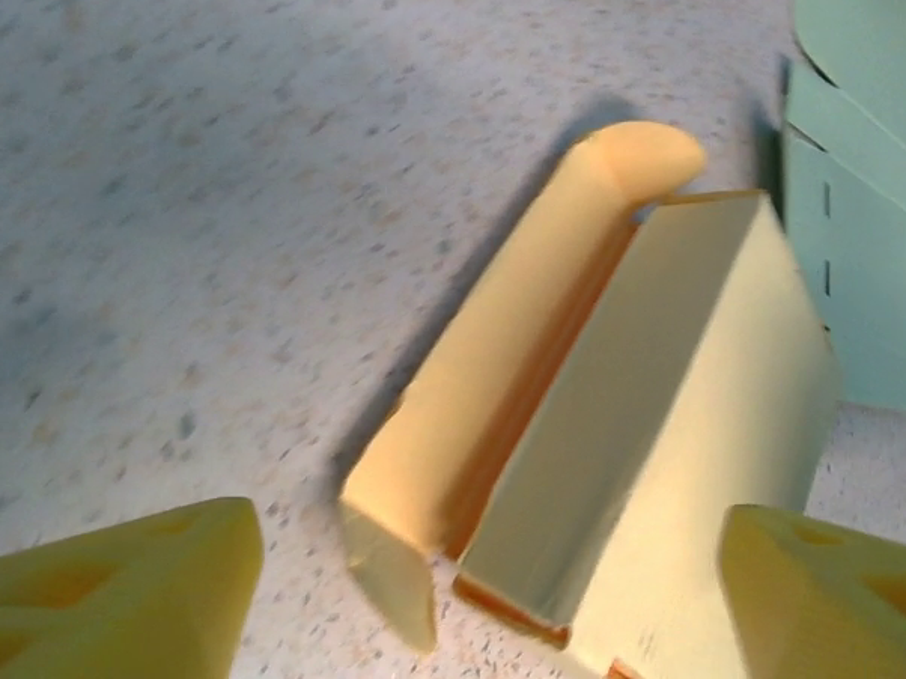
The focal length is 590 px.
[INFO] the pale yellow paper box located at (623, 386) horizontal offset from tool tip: 1.5 inches to the right
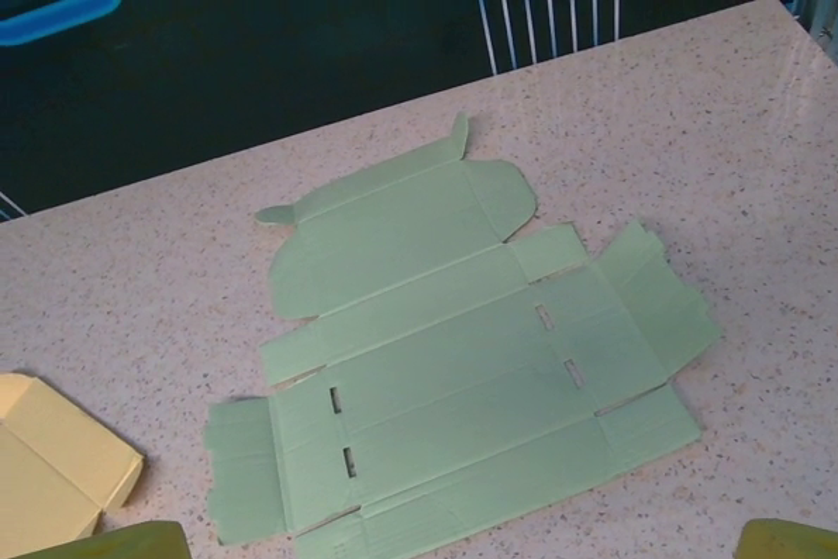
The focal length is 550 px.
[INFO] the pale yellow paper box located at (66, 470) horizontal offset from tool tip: 10.7 inches to the left
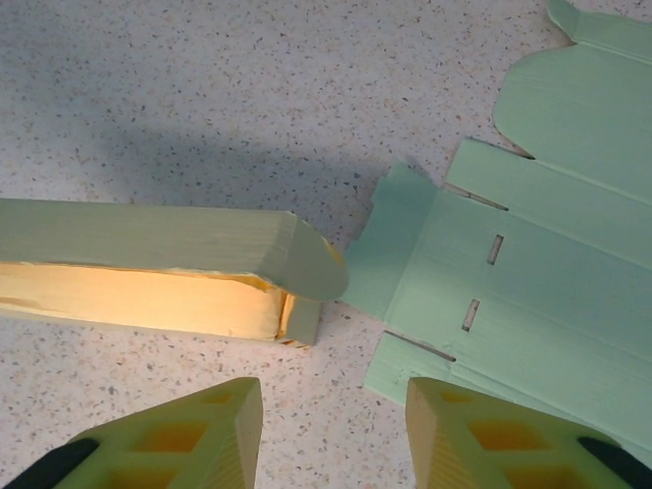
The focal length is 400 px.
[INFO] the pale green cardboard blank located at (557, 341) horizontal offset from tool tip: 5.3 inches to the right
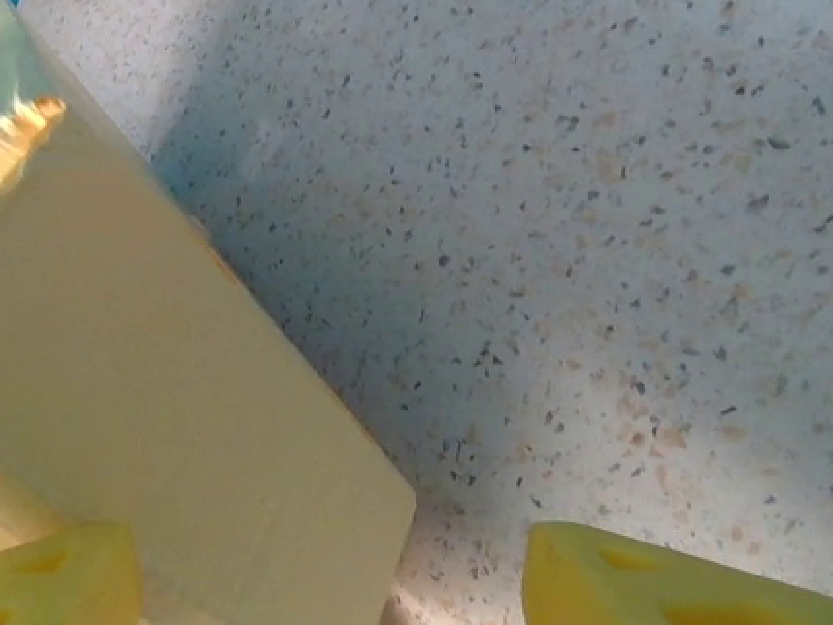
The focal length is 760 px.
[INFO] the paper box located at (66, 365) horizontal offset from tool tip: 1.3 inches to the left
